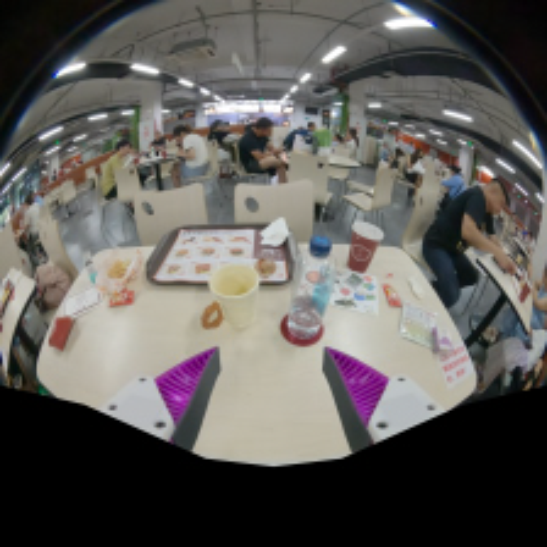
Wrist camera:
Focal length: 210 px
| 3D distance between point (269, 133) and the bottle located at (318, 257) | 2.547 m. |
| far object the bottle located at (318, 257) vs point (257, 355) | Point (257, 355). |
| point (111, 304) depth (from camera) | 0.427 m. |
| camera-to-point (389, 282) distance | 0.552 m. |
| point (269, 133) range from camera | 2.209 m. |
| point (318, 167) z-depth | 1.632 m. |
| point (255, 433) camera depth | 0.262 m. |
